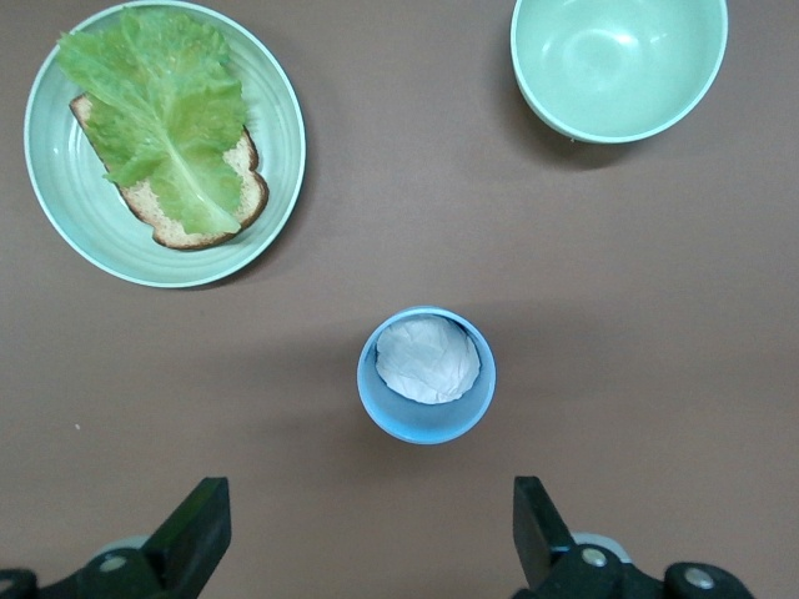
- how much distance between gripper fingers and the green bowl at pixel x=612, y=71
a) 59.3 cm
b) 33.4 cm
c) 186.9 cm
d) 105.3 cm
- b
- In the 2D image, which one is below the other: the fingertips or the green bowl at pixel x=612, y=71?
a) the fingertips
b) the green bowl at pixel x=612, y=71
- a
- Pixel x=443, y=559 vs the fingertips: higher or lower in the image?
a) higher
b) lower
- b
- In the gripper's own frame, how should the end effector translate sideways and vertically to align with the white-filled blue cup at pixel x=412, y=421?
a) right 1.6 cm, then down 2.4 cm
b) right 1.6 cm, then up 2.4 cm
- a
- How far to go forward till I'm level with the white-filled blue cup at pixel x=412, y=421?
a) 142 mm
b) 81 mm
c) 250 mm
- a
